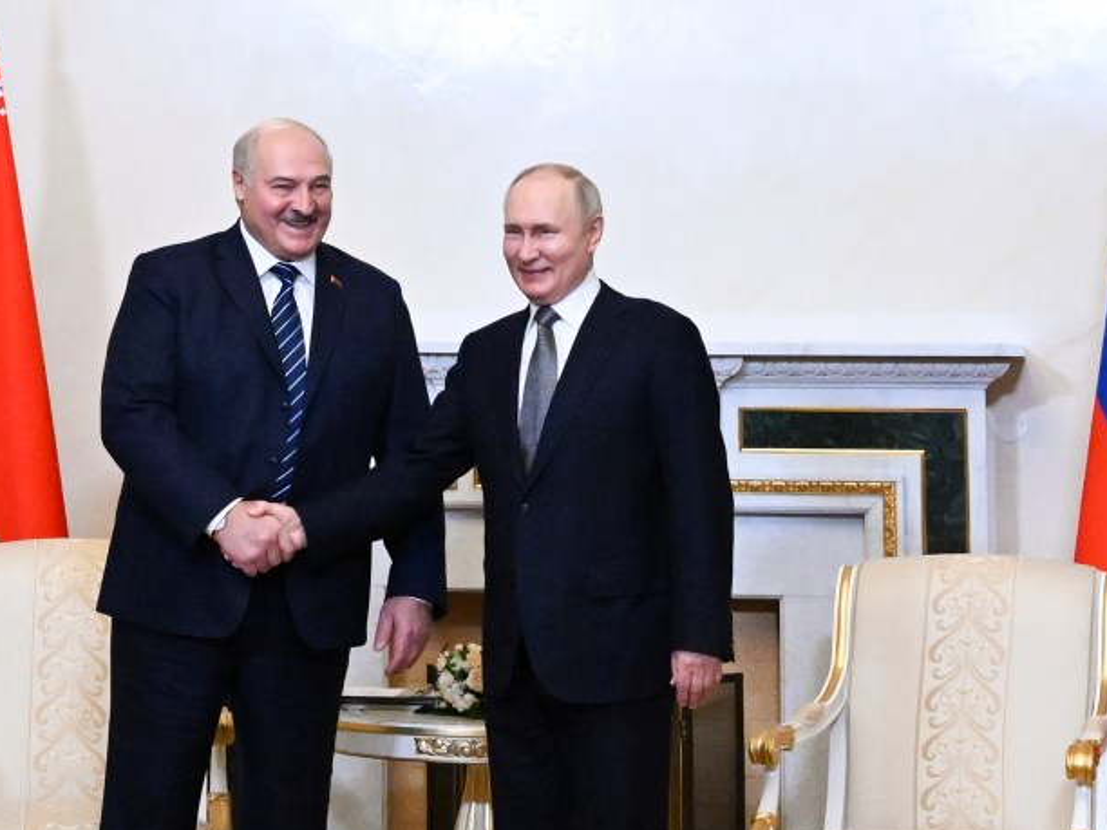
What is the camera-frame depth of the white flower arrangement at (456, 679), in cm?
407.4
